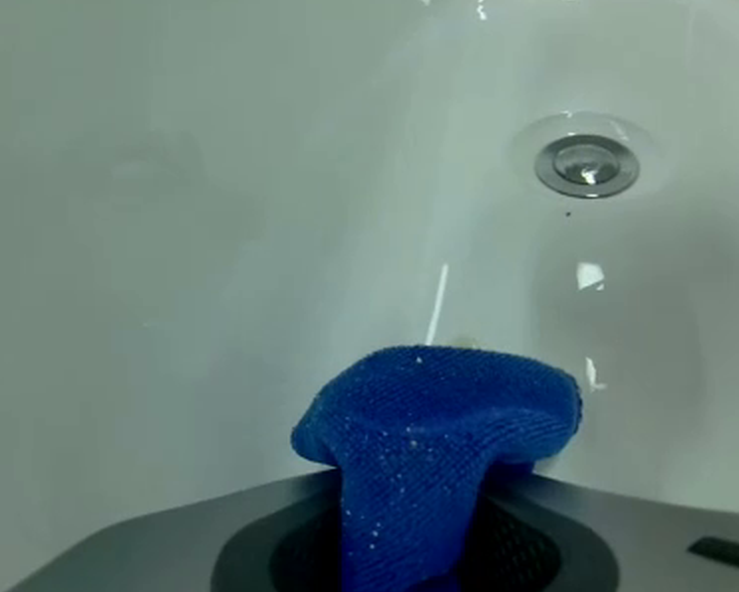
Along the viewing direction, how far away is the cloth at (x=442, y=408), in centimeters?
6.8 centimeters
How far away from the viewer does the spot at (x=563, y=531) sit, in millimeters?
44 millimeters
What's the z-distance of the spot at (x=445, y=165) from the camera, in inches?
7.7 inches
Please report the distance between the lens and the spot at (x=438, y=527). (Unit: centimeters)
5.6 centimeters
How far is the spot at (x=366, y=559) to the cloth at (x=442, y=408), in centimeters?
4.1 centimeters
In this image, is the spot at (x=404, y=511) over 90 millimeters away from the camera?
no
